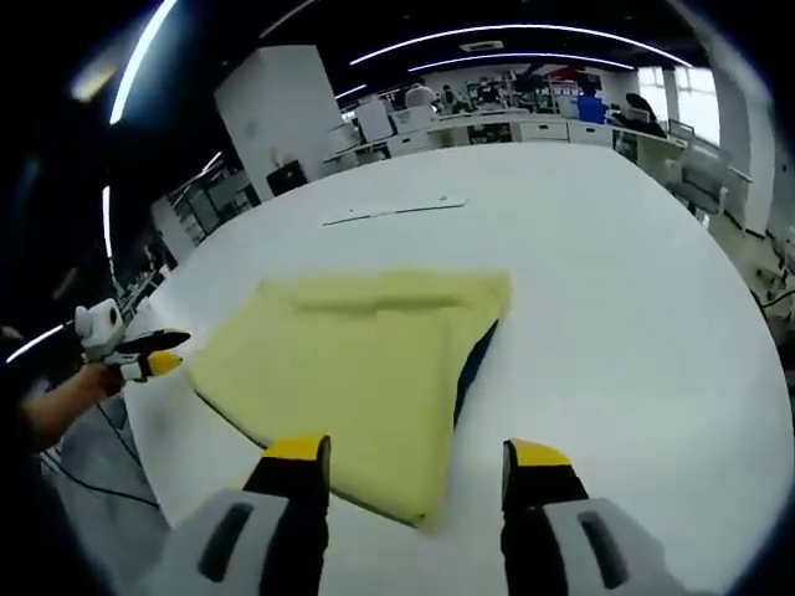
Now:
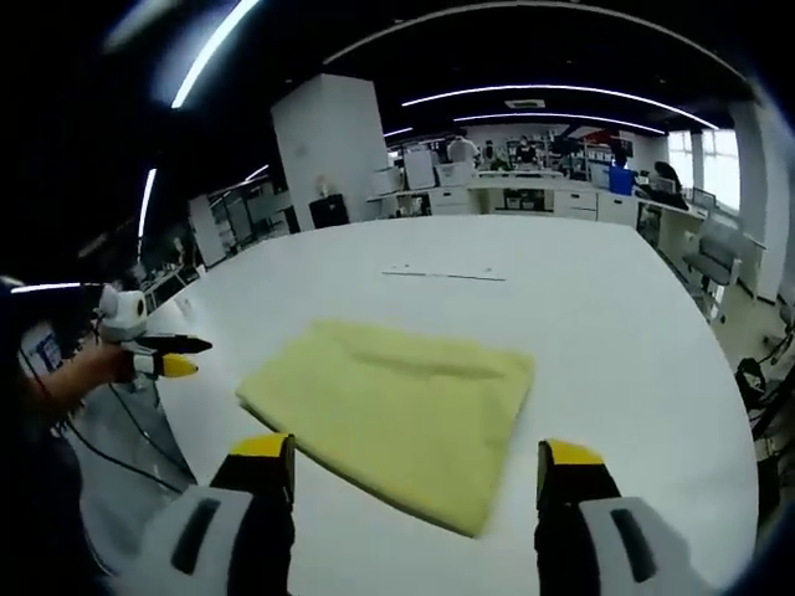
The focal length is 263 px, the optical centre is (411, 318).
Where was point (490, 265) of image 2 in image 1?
[448, 192]
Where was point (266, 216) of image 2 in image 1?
[230, 200]
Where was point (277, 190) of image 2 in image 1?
[233, 171]
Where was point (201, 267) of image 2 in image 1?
[165, 267]
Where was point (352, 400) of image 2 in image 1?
[280, 381]
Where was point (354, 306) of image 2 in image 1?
[294, 265]
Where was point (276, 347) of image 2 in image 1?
[217, 331]
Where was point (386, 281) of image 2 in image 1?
[331, 231]
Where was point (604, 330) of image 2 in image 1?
[600, 249]
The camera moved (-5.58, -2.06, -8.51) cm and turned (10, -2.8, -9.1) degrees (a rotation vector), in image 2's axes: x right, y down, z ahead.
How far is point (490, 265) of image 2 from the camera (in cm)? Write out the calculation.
In image 1: (448, 192)
Lens distortion: too large to triangulate
Depth by eye ≈ 57.6 cm
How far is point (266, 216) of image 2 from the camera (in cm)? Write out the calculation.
In image 1: (230, 200)
Lens distortion: too large to triangulate
Depth by eye ≈ 553.9 cm
